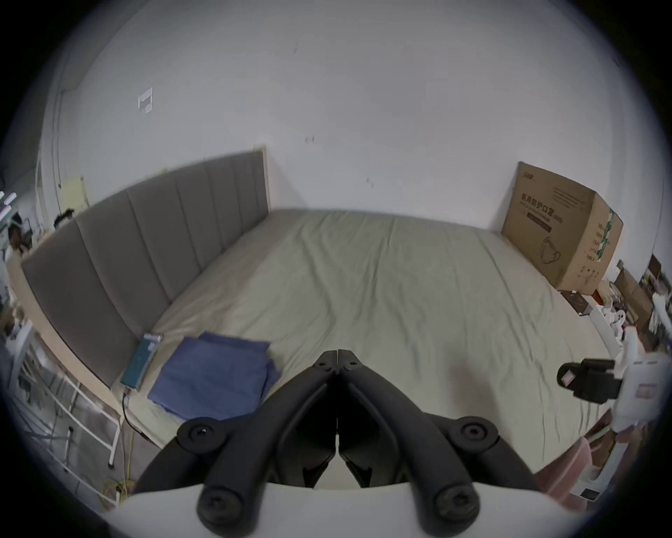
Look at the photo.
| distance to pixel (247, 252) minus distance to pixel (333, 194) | -37 centimeters. |
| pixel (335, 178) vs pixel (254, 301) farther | Pixel (335, 178). |
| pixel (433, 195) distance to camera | 99 centimeters. |
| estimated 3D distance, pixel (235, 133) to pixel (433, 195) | 120 centimeters. |
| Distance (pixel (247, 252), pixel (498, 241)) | 126 centimeters. |
